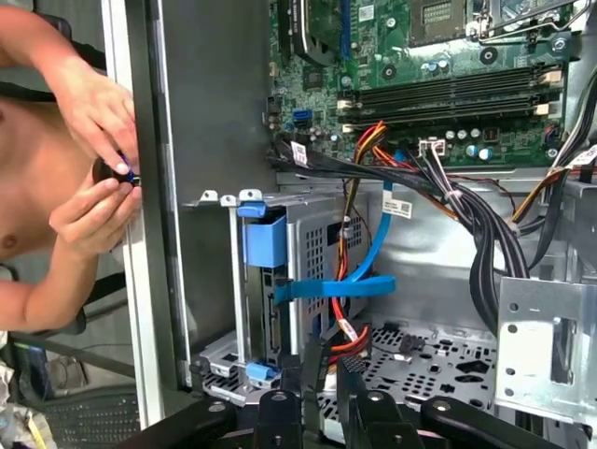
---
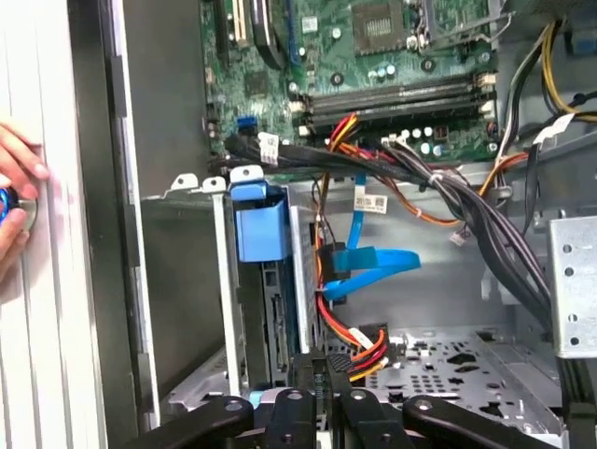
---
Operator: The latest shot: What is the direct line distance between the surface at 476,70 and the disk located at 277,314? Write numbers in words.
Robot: Twenty-five centimetres
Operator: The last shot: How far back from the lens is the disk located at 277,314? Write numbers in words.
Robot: Nineteen centimetres
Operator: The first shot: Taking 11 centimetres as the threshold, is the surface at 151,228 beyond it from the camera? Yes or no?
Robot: Yes
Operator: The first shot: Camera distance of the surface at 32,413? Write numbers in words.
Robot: Ninety-eight centimetres
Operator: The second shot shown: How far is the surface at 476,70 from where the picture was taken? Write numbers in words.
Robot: Twenty-nine centimetres
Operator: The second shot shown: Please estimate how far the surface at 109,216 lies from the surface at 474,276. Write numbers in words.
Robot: Twenty-eight centimetres
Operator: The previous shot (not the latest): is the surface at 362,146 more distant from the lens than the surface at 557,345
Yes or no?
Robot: Yes
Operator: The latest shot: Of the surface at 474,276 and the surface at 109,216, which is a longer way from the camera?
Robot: The surface at 474,276
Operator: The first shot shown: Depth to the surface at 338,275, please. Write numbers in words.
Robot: Twenty-nine centimetres
